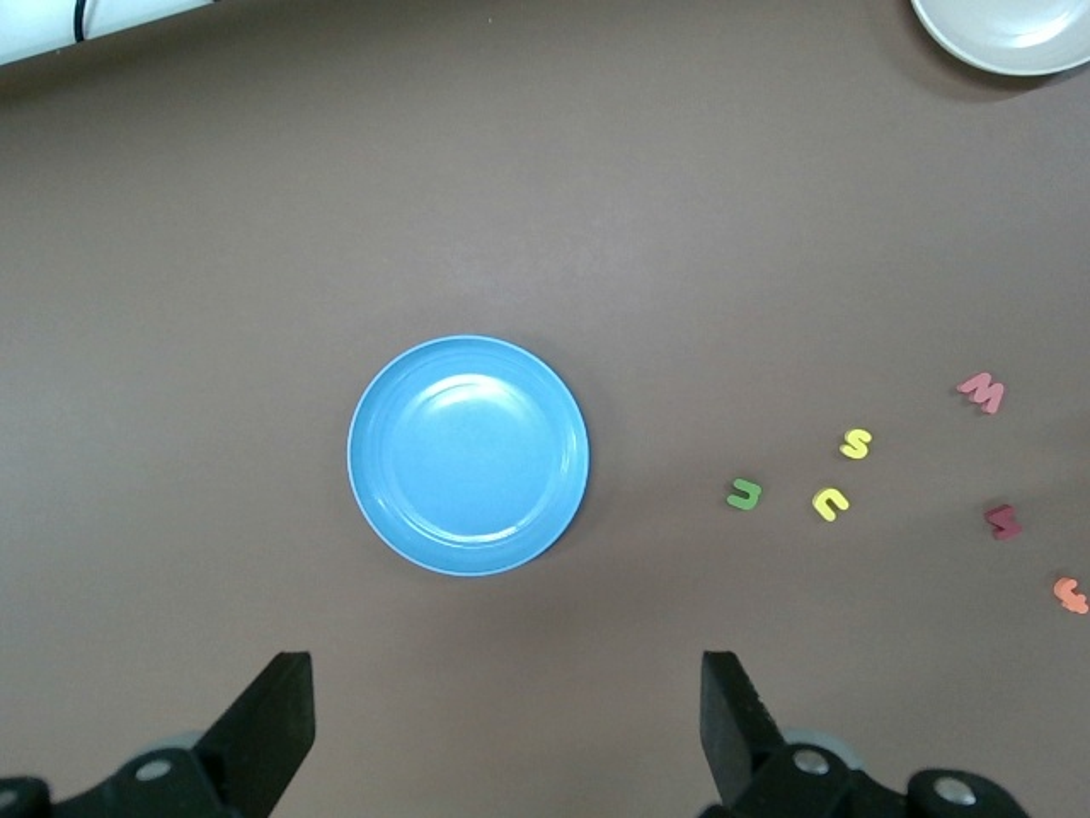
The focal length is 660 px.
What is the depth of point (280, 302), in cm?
56.0
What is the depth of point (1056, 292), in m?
0.53
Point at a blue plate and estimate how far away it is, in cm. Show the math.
Pixel: (467, 433)
Edge pixels: (348, 455), (588, 455)
Size in the image = 588 - 348 = 240 px
Physical size ≈ 19.8 cm
Depth = focal length × physical size / size in the image = 660 × 19.8 / 240 = 54.5 cm
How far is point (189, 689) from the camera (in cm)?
58.9
